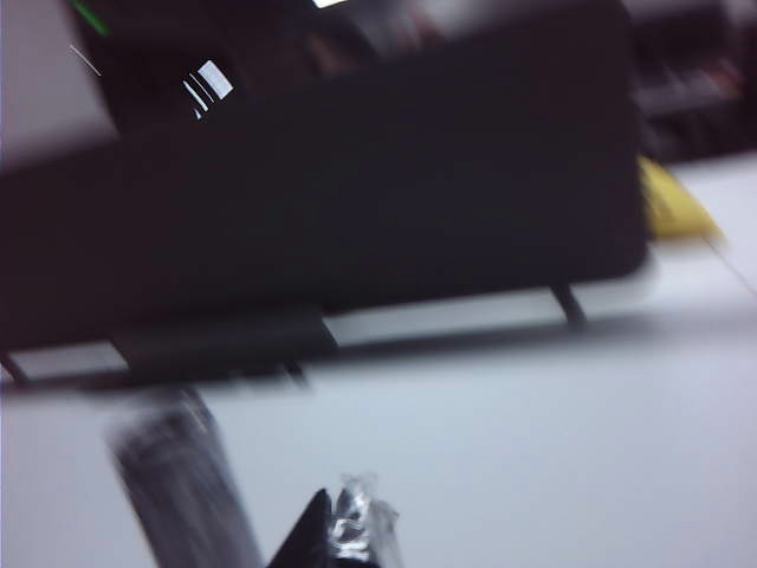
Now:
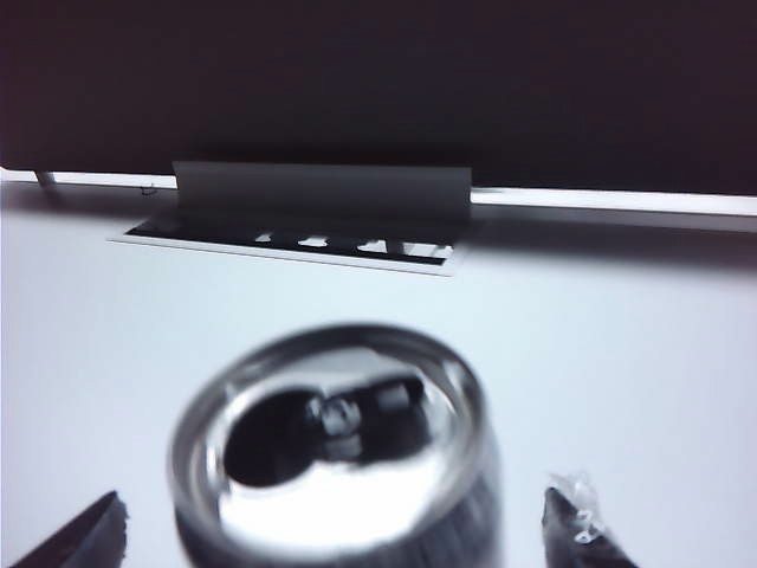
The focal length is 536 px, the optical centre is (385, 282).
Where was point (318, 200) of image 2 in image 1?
[219, 344]
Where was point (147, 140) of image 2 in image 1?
[89, 318]
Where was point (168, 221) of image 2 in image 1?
[107, 377]
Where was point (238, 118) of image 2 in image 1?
[157, 294]
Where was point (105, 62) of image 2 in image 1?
[55, 267]
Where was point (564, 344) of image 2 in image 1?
[358, 411]
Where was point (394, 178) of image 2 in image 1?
[269, 321]
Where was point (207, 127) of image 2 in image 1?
[135, 303]
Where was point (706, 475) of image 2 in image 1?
[406, 462]
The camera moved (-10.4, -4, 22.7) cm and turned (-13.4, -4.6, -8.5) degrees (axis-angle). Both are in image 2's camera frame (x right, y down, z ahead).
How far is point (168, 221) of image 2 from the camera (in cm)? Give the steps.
Match in image 1: (107, 377)
Lens distortion: small
Without the rotation = (107, 377) rotated by (13.4, 4.6, 8.5) degrees = (159, 213)
Disparity in x = 159 - 168 = -9 px, too small to triangulate
Depth by eye ≈ 61.2 cm
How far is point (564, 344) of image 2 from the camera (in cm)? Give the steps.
Match in image 1: (358, 411)
Lens distortion: small
Without the rotation = (358, 411) rotated by (13.4, 4.6, 8.5) degrees = (392, 281)
Disparity in x = 392 - 564 = -172 px
Pixels from centre = 392 - 385 = 7 px
Depth = (focal length · move right - pixels from centre · move ahead) / disparity = (536 · (-10.4) - 7 · 22.7) / (-172) = (-5574.4 - 158.9) / (-172) = -5733.3 / (-172) = 33.3 cm
